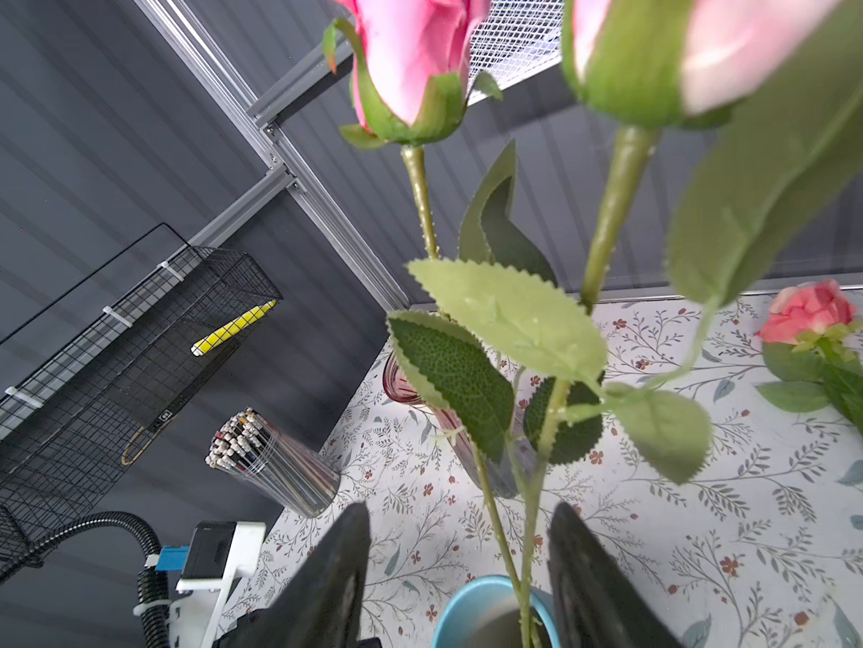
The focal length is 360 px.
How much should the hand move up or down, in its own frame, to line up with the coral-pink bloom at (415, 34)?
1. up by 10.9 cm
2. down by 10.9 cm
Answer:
1.
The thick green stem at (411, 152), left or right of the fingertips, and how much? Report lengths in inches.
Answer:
left by 0.7 in
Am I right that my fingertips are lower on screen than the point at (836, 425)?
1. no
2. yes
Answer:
2.
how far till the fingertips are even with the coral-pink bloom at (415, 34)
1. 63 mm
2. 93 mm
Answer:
1.
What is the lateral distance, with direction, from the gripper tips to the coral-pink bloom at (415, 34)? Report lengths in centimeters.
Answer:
left by 1.4 cm
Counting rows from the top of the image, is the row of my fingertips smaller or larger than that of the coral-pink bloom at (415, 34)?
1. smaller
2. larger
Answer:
2.
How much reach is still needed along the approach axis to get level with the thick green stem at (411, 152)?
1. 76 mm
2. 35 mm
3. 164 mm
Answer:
1.
